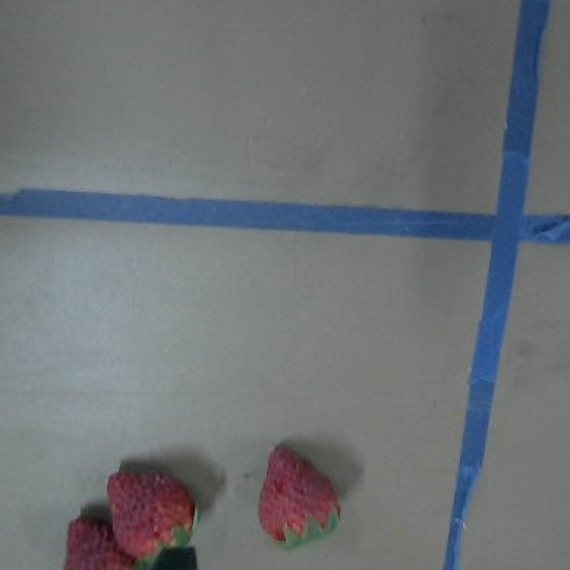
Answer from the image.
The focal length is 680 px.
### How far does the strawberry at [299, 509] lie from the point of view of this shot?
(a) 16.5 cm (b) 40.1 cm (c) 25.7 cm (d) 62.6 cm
c

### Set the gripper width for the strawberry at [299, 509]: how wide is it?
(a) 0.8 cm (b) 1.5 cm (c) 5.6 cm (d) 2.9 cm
d

